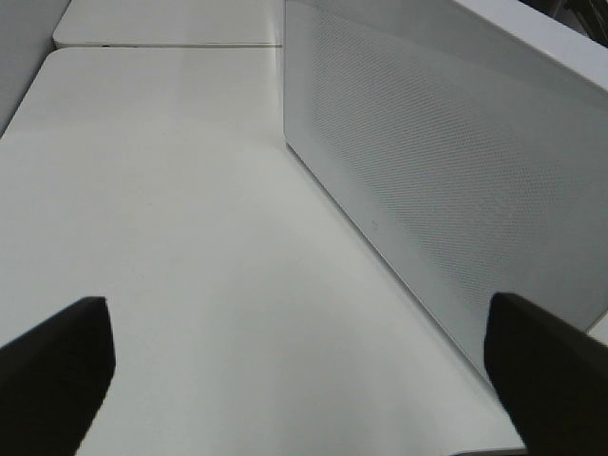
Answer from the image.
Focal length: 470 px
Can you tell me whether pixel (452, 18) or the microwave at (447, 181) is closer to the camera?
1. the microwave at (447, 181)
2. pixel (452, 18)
2
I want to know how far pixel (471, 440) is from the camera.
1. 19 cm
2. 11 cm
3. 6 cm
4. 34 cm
4
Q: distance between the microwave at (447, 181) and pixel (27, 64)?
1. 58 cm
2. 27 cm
1
